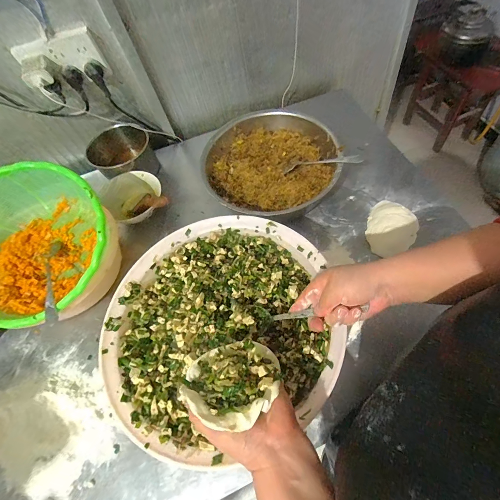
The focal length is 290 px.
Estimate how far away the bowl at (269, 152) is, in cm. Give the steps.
Edges: (201, 165), (342, 166)
Real size parallel to the image plane ≈ 31.6 cm
Size in the image = √((342 − 201)² + (166 − 165)²) = 141 px
Depth = focal length × real size / size in the image = 290 × 31.6 / 141 = 65.0 cm
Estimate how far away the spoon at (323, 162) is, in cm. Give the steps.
Edges: (286, 169), (362, 158)
Real size parallel to the image plane ≈ 16.6 cm
Size in the image = √((362 − 286)² + (169 − 158)²) = 77 px
Depth = focal length × real size / size in the image = 290 × 16.6 / 77 = 62.5 cm
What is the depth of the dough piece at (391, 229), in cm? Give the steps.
Edges: (386, 200), (386, 258)
Real size parallel to the image plane ≈ 12.2 cm
Size in the image = 258 − 200 = 58 px
Depth = focal length × real size / size in the image = 290 × 12.2 / 58 = 61.0 cm
